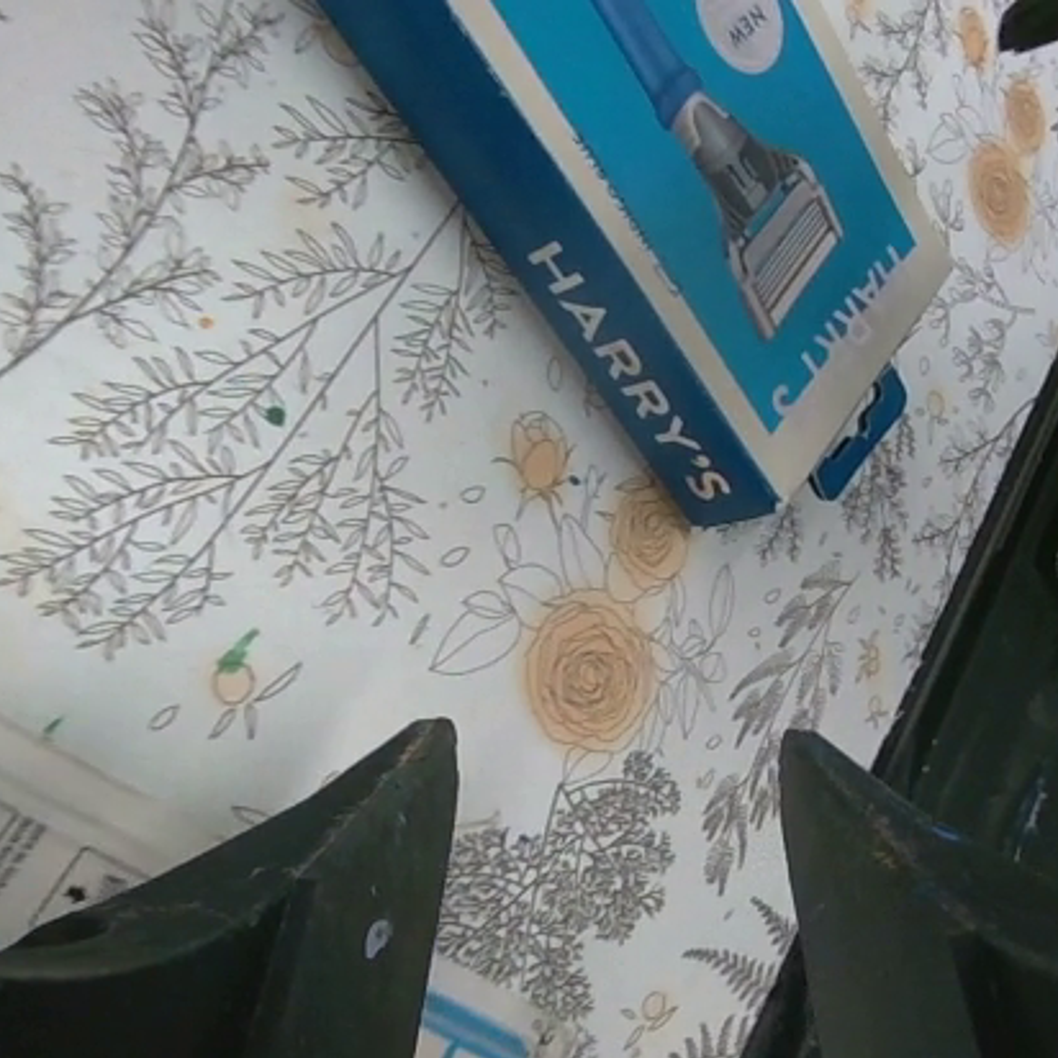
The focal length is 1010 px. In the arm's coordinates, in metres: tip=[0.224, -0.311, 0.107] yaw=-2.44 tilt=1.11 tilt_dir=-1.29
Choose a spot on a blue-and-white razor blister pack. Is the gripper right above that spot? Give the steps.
Blue-and-white razor blister pack: at (681, 173)
Where the gripper would land: (360, 733)
Error right in the image ~ 0.056 m
Error up in the image ~ 0.128 m
Image right, in the arm's axes = (cos(yaw), sin(yaw)) = (cos(-2.44), sin(-2.44)) = (-0.764, -0.645)
Image up, in the arm's axes = (-sin(yaw), cos(yaw)) = (0.645, -0.764)
Move = error right * image right + error up * image up = 0.056 * (-0.764, -0.645) + 0.128 * (0.645, -0.764) = (0.040, -0.134) m
Target = tip + move = (0.224, -0.311) + (0.040, -0.134) = (0.264, -0.445) m
Length of the move = sqrt(0.040**2 + (-0.134)**2) = 0.140 m
Lined up (within 0.02 m)? 0.140 >= 0.02, so no
